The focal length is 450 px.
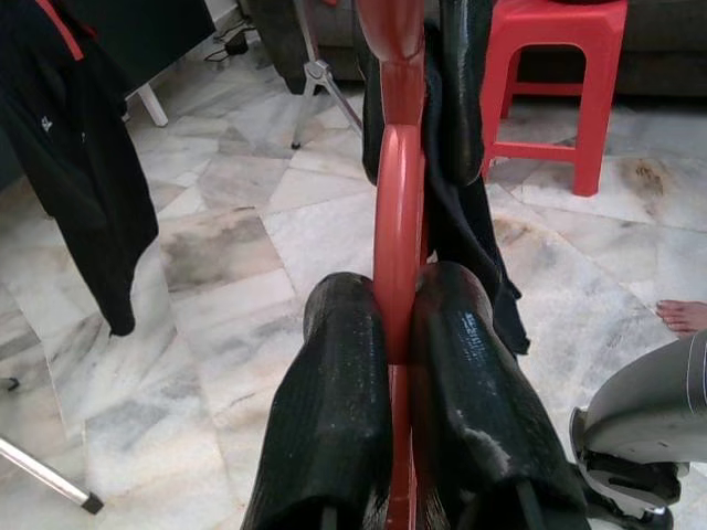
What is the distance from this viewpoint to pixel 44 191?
0.730 m

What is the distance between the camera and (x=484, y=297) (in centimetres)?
8.6

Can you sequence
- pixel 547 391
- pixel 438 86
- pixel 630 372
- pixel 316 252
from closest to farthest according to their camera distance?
1. pixel 438 86
2. pixel 630 372
3. pixel 547 391
4. pixel 316 252

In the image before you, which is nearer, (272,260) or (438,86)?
(438,86)

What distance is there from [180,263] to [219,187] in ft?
1.045

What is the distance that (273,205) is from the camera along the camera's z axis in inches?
51.34

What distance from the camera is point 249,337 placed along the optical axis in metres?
1.011

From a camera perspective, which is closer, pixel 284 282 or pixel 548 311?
pixel 548 311

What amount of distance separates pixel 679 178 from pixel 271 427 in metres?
1.359

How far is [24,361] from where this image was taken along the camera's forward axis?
108.4 cm

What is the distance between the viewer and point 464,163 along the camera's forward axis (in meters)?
0.106

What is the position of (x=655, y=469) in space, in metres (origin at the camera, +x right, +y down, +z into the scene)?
(0.245, 0.169, 0.363)

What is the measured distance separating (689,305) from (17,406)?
1.461 metres

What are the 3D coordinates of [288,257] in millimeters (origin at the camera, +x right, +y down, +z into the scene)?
(-181, -19, 1157)

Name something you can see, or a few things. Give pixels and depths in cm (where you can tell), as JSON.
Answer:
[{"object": "red bar", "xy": [398, 199], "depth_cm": 8.8}, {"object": "red stool", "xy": [552, 77]}]

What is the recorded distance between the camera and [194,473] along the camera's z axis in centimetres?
83.1

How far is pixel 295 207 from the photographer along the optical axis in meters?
1.288

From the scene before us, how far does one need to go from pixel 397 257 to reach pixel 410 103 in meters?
0.031
